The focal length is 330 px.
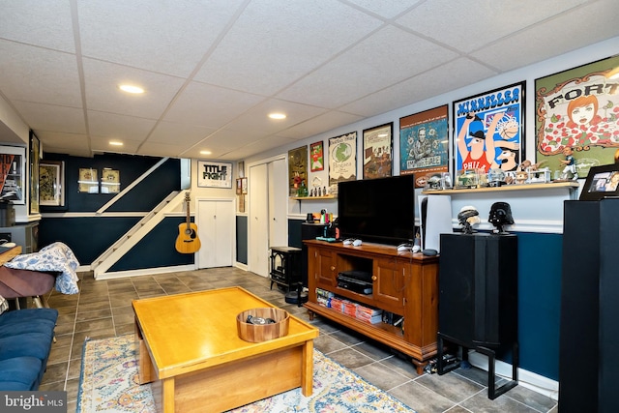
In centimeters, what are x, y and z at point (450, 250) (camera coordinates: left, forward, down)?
(-102, 238, 32)

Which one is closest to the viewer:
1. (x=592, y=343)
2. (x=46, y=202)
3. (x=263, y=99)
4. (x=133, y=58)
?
(x=592, y=343)

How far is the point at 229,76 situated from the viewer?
8.22 feet

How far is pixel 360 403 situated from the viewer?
207cm

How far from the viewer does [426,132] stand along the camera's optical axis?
3047 millimetres

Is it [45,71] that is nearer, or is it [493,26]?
[493,26]

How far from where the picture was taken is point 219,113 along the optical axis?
3.48m

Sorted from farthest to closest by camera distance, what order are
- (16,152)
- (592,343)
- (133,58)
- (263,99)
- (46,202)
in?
1. (46,202)
2. (16,152)
3. (263,99)
4. (133,58)
5. (592,343)

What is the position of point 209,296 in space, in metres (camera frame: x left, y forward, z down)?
(0.89, 2.93, 0.80)

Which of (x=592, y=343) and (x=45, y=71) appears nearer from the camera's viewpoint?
(x=592, y=343)

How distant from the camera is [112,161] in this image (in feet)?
22.2

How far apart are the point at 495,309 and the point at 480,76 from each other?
1.72 meters

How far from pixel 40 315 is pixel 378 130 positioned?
3332 mm

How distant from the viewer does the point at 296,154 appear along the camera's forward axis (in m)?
4.95

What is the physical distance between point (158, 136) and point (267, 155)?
1.81 meters

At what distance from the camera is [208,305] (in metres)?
2.67

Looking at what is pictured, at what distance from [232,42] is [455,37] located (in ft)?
4.33

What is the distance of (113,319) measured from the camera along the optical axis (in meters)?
3.68

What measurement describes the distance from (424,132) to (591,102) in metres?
1.23

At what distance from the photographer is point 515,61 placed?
7.43ft

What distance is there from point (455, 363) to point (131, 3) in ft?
10.4

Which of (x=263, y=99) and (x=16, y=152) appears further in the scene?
(x=16, y=152)

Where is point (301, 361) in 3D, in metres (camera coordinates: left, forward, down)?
(0.05, 2.20, 1.03)
